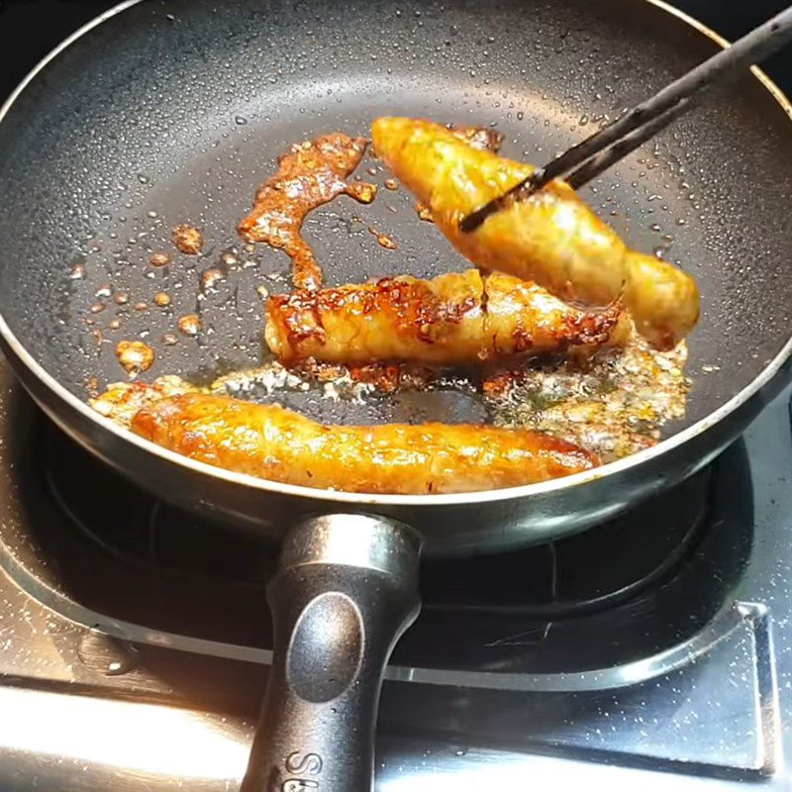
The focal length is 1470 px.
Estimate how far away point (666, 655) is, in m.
0.424
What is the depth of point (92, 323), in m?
0.500
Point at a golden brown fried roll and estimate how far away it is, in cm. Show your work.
Pixel: (353, 448)
Edge pixels: (132, 425), (595, 464)
Span in pixels = √((595 - 132)² + (464 - 425)²) = 465 px
True span ≈ 13.5 cm
Depth = focal length · true span / span in pixels = 1470 · 13.5 / 465 = 42.7 cm
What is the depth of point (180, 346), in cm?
49.4
